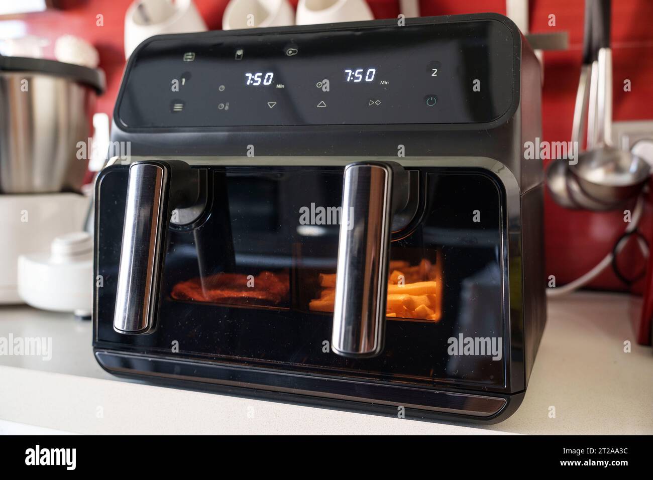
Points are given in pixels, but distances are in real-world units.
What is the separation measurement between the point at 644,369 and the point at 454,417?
22 cm

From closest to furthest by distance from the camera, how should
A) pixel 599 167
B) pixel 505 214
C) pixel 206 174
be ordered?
1. pixel 505 214
2. pixel 206 174
3. pixel 599 167

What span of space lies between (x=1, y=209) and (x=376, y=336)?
57 cm

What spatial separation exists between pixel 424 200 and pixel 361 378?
0.45 feet

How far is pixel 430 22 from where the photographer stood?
41cm

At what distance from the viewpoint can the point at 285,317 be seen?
1.43 ft

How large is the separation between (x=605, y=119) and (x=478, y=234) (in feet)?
1.38

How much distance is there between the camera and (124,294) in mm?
387

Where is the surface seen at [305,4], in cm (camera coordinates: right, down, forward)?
(-3, -33, 79)

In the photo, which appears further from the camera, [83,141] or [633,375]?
[83,141]

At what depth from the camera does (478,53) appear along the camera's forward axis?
395mm

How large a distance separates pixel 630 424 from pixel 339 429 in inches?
8.0

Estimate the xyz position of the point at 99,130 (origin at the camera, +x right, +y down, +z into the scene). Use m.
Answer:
(-0.41, -0.20, 1.02)

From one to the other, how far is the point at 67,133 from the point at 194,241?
420mm

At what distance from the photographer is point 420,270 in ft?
1.32

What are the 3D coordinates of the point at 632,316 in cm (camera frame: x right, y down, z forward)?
(35, 9, 65)

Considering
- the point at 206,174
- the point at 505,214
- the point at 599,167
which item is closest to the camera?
the point at 505,214

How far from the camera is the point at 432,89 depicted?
40cm

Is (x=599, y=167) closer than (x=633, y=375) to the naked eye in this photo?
No

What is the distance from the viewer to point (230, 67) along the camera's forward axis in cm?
46

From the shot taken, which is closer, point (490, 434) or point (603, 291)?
point (490, 434)

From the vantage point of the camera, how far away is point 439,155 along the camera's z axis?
0.40m
